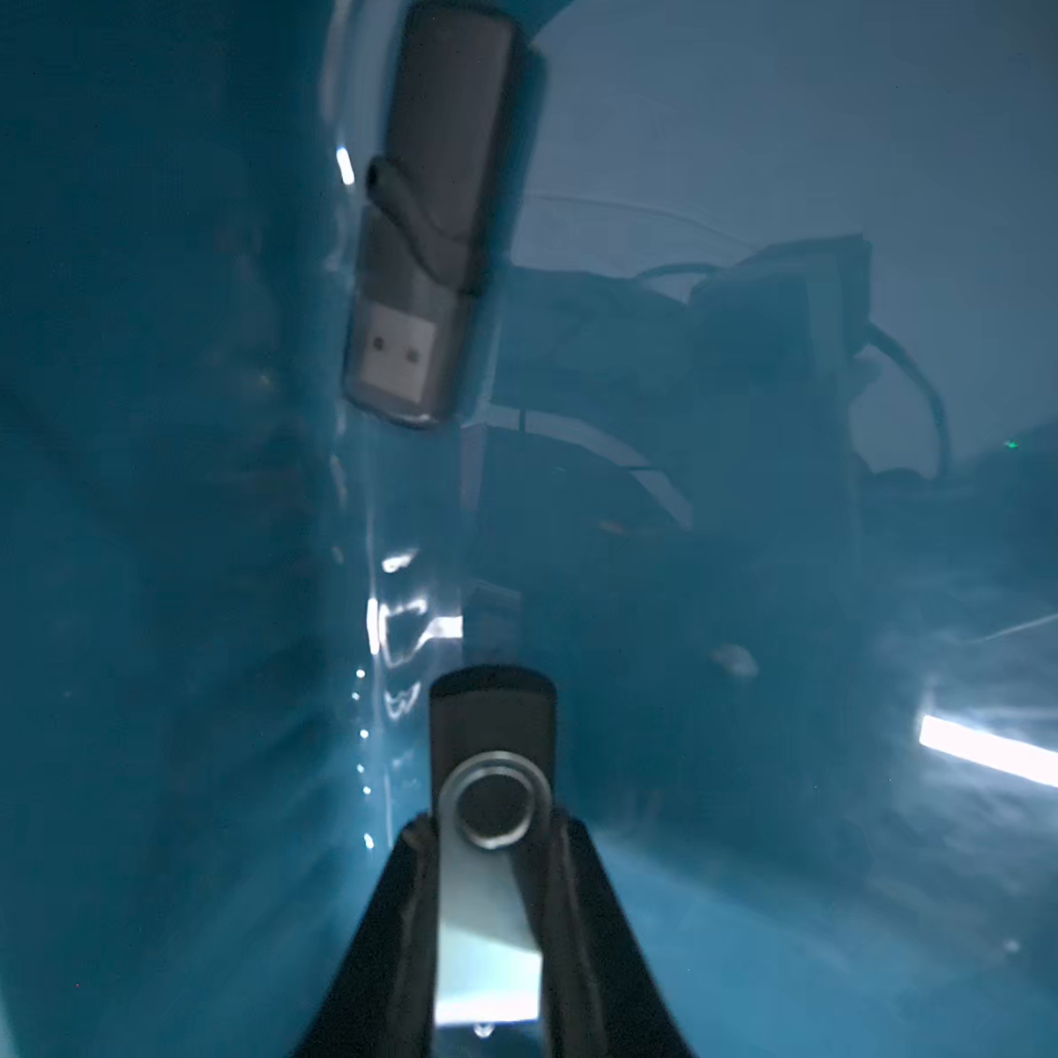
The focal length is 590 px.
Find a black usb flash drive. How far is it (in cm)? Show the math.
Location: (432, 178)
Edges: (367, 204), (489, 223)
Size in the image = √((489 - 367)² + (223 - 204)²) = 123 px
Actual size ≈ 1.8 cm
Depth = focal length × actual size / size in the image = 590 × 1.8 / 123 = 8.6 cm
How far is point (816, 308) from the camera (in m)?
0.073
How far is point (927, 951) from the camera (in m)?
0.087
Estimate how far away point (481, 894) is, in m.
0.078
